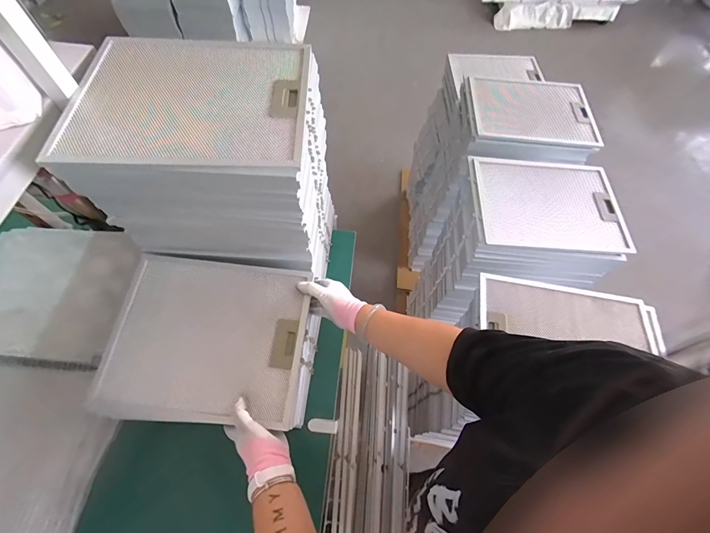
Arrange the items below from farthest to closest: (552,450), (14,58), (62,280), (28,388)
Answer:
(62,280)
(28,388)
(14,58)
(552,450)

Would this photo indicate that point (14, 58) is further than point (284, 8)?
No

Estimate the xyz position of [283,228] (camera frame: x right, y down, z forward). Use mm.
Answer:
(-120, -64, 564)

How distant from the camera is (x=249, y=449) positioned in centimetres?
50.4

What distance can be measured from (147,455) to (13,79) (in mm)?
736

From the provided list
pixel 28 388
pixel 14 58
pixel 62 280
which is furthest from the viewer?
pixel 62 280

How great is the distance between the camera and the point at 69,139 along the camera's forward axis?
447mm

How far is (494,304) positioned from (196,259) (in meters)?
0.596

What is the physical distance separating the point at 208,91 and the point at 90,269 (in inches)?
19.22

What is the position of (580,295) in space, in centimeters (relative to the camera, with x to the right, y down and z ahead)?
(45.8, 5.8, 68.2)

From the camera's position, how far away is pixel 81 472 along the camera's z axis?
24.71 inches

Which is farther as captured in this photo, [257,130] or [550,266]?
[550,266]

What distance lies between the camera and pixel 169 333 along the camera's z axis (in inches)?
25.95

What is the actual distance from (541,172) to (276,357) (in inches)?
29.52

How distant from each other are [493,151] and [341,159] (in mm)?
1024

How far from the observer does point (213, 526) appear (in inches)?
29.46

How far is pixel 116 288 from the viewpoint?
0.756 metres

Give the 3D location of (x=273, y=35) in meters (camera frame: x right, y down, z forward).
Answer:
(-0.548, -1.547, 2.250)

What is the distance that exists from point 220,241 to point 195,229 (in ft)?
0.152

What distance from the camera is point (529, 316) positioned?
0.665 metres

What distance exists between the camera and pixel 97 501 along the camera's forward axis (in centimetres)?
67.6

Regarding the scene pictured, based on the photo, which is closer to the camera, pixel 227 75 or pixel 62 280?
pixel 227 75

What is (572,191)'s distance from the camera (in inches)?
32.08
